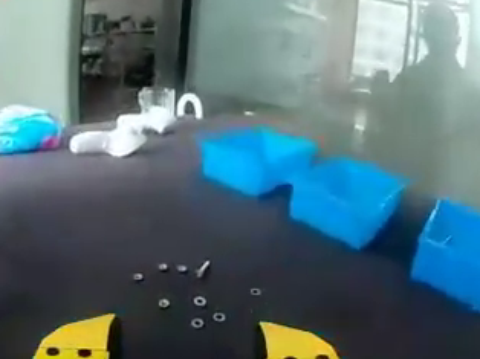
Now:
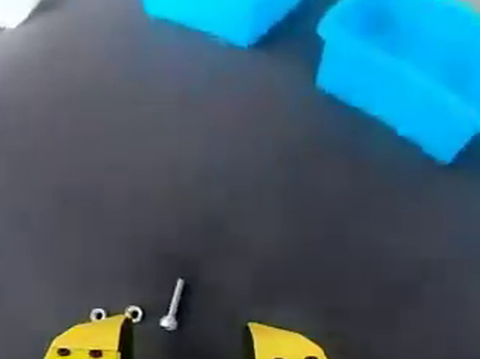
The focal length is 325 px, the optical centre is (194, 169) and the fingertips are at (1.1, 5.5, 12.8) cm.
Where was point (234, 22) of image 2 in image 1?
[252, 182]
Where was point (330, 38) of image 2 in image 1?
[295, 184]
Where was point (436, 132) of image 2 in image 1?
[354, 231]
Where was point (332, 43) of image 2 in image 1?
[296, 187]
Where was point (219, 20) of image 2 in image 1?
[243, 180]
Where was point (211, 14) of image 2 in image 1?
[240, 176]
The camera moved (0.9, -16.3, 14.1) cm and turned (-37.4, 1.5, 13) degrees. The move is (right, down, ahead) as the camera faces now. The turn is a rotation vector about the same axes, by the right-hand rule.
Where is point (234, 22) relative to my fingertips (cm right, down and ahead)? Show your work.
Same point in image 1: (252, 182)
Lens distortion: too large to triangulate
Depth ≈ 21.7 cm
Right of the camera ≈ 2.9 cm
Down from the camera ≈ -10.8 cm
From the fingertips = (right, down, depth) - fingertips = (2.9, -10.8, 21.7) - (1.1, 5.5, 12.8) = (1.8, -16.3, 8.9) cm
Is that point where the fingertips would close? no
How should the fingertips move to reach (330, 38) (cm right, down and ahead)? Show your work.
Same point in image 1: (295, 184)
Lens distortion: too large to triangulate
Depth ≈ 16.8 cm
Right of the camera ≈ 8.0 cm
Down from the camera ≈ -7.7 cm
From the fingertips = (right, down, depth) - fingertips = (8.0, -7.7, 16.8) - (1.1, 5.5, 12.8) = (6.9, -13.2, 4.0) cm
Is that point where the fingertips would close? no
